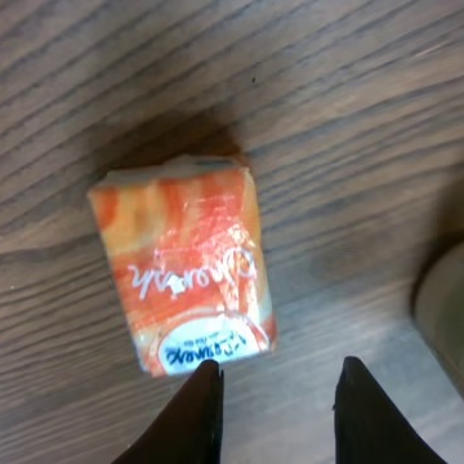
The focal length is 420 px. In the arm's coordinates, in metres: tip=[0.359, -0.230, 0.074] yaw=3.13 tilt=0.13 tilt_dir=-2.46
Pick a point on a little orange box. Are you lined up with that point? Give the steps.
Little orange box: pixel (188, 264)
Spot straight below the gripper: (255, 275)
Offset right in the image ≈ -0.022 m
Offset up in the image ≈ 0.006 m
Image right, in the arm's axes = (cos(yaw), sin(yaw)) = (cos(3.13), sin(3.13)) = (-1.000, 0.012)
Image up, in the arm's axes = (-sin(yaw), cos(yaw)) = (-0.012, -1.000)
Move = offset right · image right + offset up · image up = -0.022 · (-1.000, 0.012) + 0.006 · (-0.012, -1.000) = (0.022, -0.006) m
Target = tip + move = (0.359, -0.230) + (0.022, -0.006) = (0.381, -0.236) m
Distance to move = √(0.022² + (-0.006)²) = 0.023 m
Lined up (within 0.02 m)? 0.023 ≥ 0.02, so no
